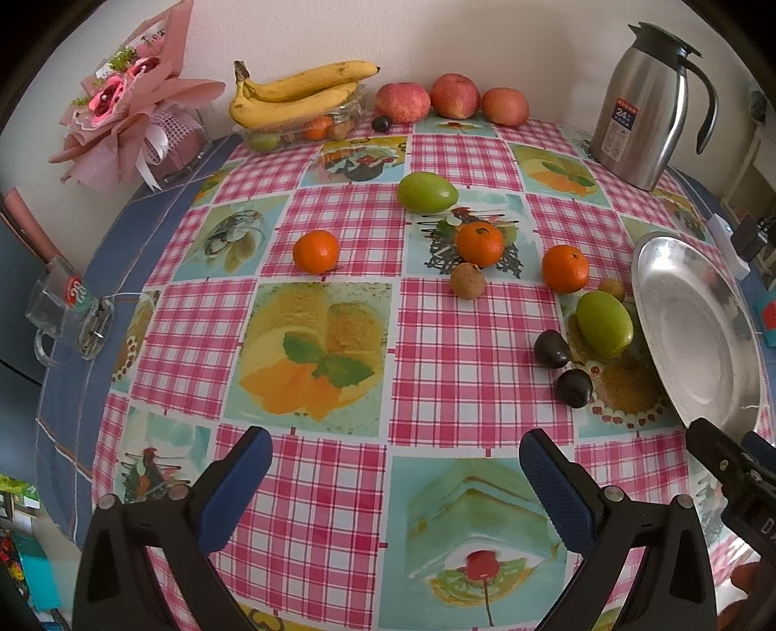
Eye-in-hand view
Q: Not the length, the width: how wide is the brown longan-like fruit?
A. 25 millimeters
B. 36 millimeters
A: A
Q: distance camera the brown longan-like fruit
A. 194 millimeters
B. 91 millimeters
A: A
